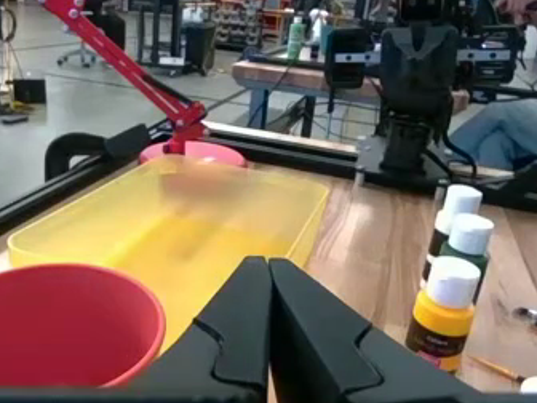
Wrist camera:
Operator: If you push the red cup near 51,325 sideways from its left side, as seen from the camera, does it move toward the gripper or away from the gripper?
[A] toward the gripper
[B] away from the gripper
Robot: [A]
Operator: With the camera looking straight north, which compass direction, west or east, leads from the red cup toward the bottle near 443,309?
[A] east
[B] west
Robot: [A]
